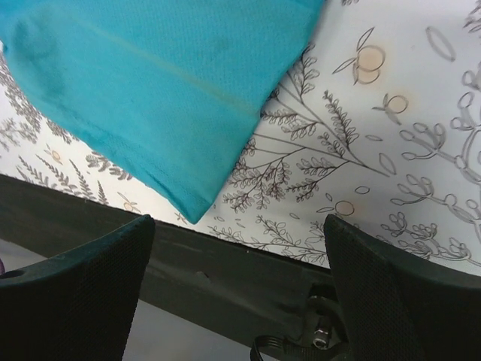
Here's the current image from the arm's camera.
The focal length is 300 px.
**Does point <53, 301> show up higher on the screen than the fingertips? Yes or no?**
no

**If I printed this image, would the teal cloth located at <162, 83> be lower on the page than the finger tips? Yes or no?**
no

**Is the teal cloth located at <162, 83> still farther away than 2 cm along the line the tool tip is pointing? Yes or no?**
yes

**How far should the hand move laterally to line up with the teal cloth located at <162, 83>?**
3.9 cm left

